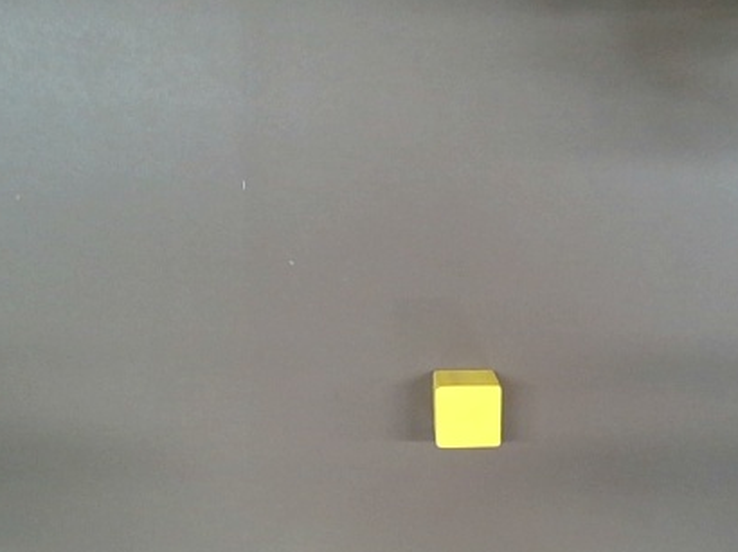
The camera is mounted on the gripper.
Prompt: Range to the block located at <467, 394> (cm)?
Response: It's about 52 cm away.

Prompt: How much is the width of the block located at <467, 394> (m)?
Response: About 0.05 m, judging by the image.

